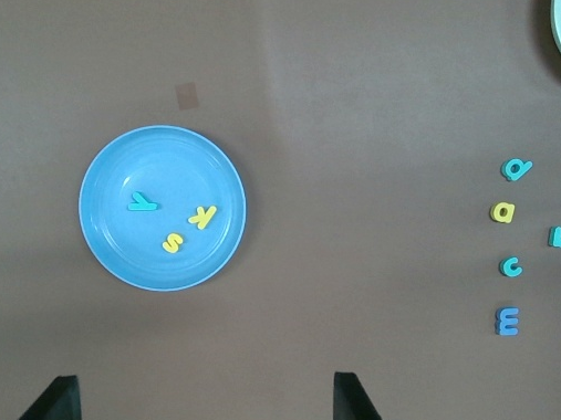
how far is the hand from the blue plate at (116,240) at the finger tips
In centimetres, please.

About 39.2 centimetres from the blue plate at (116,240).

